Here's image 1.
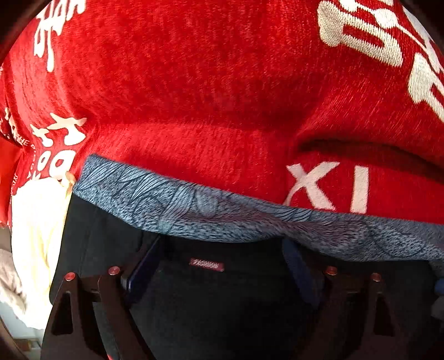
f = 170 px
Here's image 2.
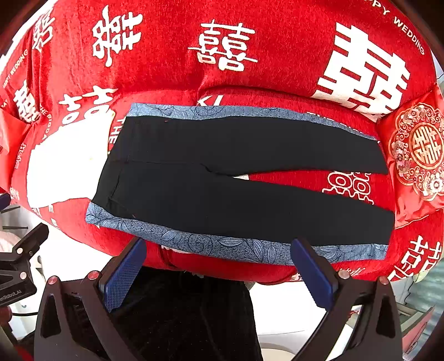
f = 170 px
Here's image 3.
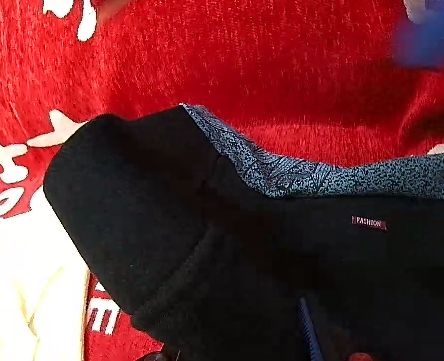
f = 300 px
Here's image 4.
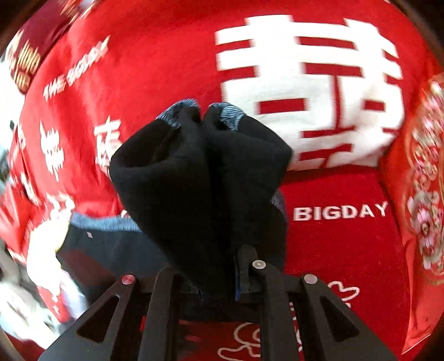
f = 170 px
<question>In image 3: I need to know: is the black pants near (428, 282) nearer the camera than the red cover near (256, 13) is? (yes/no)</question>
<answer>Yes.</answer>
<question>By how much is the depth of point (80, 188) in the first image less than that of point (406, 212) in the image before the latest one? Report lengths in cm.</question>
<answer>3.4 centimeters.</answer>
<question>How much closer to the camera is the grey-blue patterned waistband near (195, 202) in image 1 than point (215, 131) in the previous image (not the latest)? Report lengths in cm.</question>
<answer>6.9 centimeters.</answer>
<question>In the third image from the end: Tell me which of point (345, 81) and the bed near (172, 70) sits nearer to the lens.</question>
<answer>Point (345, 81).</answer>
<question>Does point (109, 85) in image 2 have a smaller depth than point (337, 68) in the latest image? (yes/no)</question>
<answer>No.</answer>
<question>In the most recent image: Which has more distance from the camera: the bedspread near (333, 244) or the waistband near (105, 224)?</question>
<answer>The waistband.</answer>
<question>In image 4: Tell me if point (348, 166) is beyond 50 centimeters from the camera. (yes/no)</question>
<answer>No.</answer>
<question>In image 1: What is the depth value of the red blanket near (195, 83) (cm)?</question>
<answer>11.1 centimeters.</answer>
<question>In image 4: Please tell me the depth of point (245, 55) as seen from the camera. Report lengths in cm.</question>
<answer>18.5 centimeters.</answer>
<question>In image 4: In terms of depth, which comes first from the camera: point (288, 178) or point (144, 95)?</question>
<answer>Point (144, 95).</answer>
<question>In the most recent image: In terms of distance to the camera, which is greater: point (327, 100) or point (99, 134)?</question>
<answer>Point (99, 134).</answer>
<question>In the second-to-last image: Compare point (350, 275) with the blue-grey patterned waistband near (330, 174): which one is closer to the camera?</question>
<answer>Point (350, 275).</answer>
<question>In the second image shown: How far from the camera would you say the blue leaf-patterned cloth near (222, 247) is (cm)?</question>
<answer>36.3 centimeters.</answer>
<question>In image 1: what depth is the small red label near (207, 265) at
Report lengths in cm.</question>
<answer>11.2 centimeters.</answer>
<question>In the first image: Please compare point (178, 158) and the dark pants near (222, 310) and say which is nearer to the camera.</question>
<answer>The dark pants near (222, 310).</answer>
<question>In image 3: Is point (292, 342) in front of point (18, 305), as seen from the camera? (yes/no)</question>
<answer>Yes.</answer>
